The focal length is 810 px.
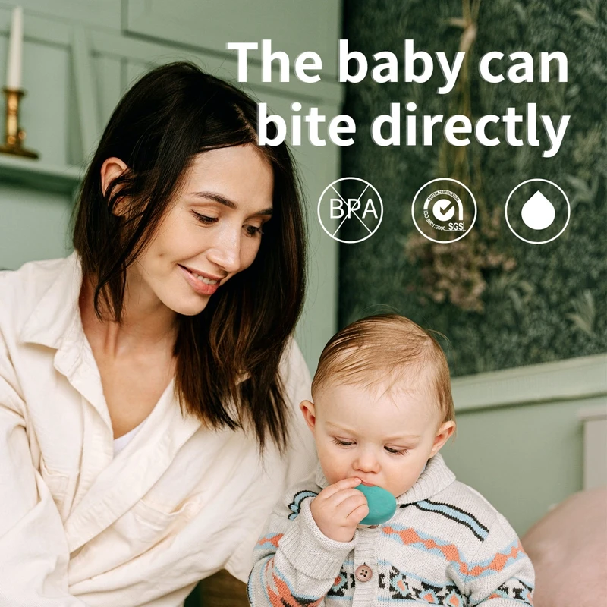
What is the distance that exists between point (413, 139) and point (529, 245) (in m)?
0.63

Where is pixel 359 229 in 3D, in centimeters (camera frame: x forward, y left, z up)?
(290, -20, 26)

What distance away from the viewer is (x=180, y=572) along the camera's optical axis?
1.57 m

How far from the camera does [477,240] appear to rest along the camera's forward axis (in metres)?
2.28

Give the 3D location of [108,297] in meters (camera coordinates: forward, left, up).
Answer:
(1.57, 0.38, 0.01)

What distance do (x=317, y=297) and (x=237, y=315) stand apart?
4.05ft

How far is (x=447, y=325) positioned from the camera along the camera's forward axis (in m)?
2.43

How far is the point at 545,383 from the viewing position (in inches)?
80.4

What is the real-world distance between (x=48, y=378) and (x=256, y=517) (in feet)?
1.60

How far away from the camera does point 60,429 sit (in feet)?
4.95

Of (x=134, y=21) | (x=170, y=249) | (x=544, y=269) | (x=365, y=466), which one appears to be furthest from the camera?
(x=134, y=21)

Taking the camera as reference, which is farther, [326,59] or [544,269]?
[326,59]

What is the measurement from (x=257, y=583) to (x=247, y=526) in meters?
0.36

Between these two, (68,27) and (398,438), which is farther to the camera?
(68,27)

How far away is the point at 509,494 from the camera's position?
6.98ft

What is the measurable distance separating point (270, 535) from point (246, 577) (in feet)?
0.99

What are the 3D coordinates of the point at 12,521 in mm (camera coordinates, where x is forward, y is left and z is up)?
(1401, 501, -376)

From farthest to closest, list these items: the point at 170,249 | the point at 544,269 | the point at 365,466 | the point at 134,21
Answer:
the point at 134,21
the point at 544,269
the point at 170,249
the point at 365,466

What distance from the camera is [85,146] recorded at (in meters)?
2.33

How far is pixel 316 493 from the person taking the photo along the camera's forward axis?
4.42 feet

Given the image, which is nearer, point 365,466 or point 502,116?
point 365,466

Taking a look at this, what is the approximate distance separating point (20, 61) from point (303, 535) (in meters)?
1.63

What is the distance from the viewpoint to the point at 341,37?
2.96 metres
